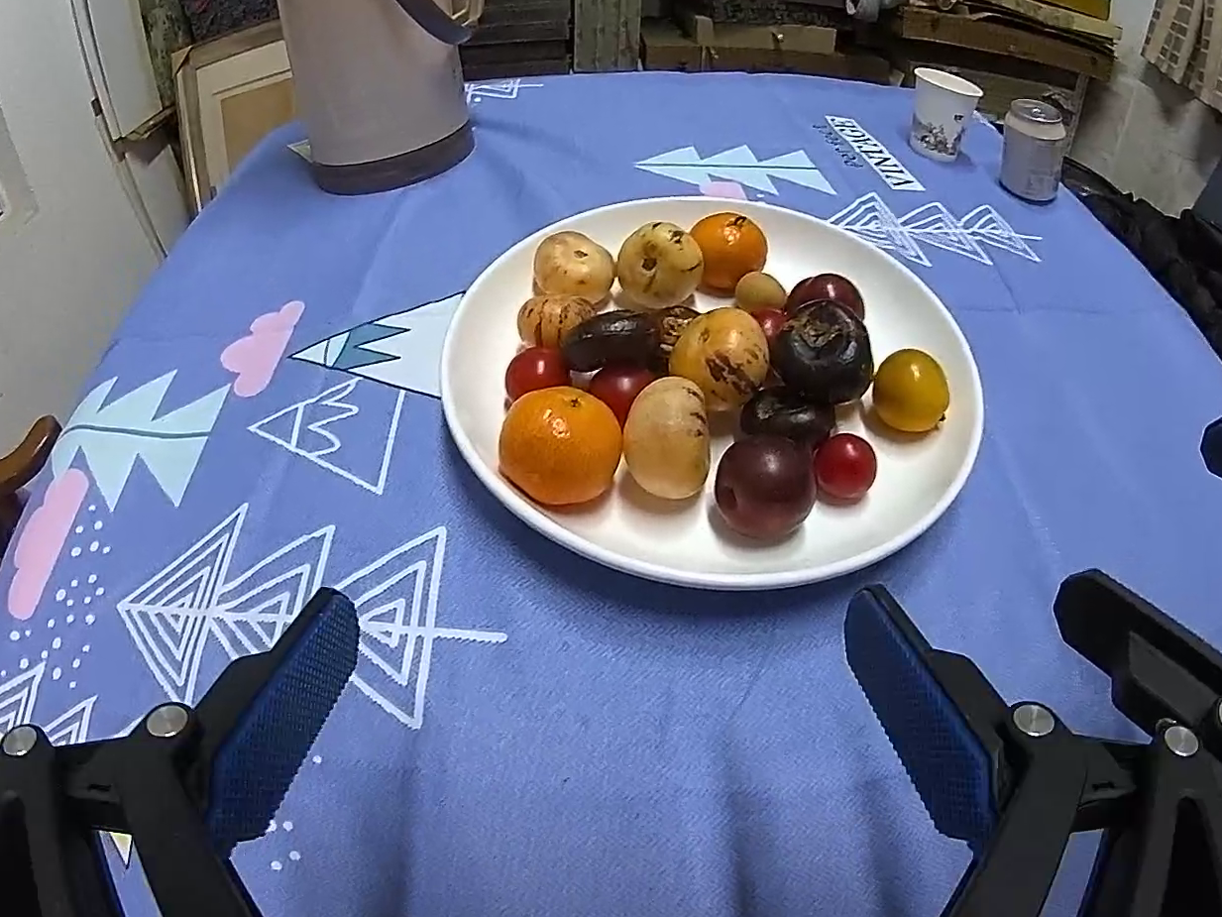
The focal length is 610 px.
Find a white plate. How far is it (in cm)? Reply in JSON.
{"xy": [630, 530], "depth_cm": 23.9}
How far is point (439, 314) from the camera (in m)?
0.35
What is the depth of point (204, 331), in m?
0.35
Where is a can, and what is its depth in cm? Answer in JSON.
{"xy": [1033, 127], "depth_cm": 41.3}
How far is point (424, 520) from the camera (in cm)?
25.4
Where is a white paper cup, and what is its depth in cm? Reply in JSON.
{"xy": [944, 100], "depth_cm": 46.5}
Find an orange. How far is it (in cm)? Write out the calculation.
Pixel: (559, 445)
Endpoints: (499, 447), (621, 447)
Size in the image = 621 − 499 = 122 px
Physical size ≈ 4.6 cm
Depth = focal length × physical size ÷ size in the image = 610 × 4.6 ÷ 122 = 23.0 cm
